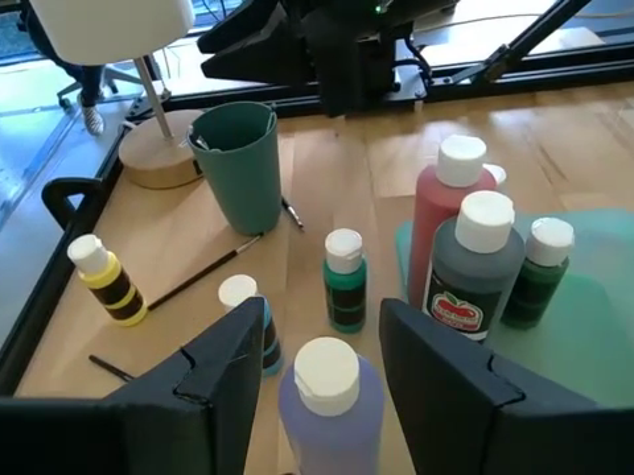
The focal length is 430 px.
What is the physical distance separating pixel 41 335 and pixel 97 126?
2.387 m

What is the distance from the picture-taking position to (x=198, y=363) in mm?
68

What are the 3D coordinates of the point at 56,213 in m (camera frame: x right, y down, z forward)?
(-0.338, -0.032, 0.523)

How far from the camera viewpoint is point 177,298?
0.413 metres

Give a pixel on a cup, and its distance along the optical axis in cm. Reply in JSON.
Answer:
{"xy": [239, 166], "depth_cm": 38.2}

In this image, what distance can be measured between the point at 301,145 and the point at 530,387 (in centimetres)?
53.0

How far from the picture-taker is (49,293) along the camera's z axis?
1.365 feet

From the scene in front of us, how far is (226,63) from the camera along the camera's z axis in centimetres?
31.1

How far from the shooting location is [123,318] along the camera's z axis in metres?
0.384

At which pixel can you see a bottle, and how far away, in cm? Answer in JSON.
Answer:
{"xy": [326, 395], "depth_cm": 16.9}

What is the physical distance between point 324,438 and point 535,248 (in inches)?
8.11

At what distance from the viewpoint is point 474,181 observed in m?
0.274

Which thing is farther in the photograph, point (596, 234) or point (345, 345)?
point (596, 234)

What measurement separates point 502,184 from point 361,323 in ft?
0.785

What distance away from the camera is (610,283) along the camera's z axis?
15.17 inches

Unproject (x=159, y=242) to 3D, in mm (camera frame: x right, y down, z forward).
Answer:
(-179, 5, 470)

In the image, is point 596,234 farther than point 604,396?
Yes

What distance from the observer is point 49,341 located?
1.275ft

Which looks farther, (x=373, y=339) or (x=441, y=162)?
(x=373, y=339)
